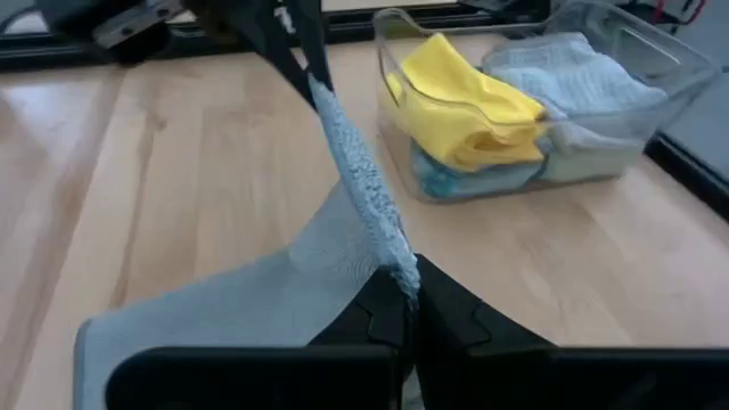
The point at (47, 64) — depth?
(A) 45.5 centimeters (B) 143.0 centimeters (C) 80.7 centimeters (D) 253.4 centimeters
A
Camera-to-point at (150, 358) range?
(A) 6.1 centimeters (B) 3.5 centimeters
B
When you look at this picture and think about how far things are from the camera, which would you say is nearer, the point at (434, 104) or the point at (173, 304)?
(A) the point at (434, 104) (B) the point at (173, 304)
B
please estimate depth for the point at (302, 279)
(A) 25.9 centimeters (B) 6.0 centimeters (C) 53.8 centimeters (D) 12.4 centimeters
A
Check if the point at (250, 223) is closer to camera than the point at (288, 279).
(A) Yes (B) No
B
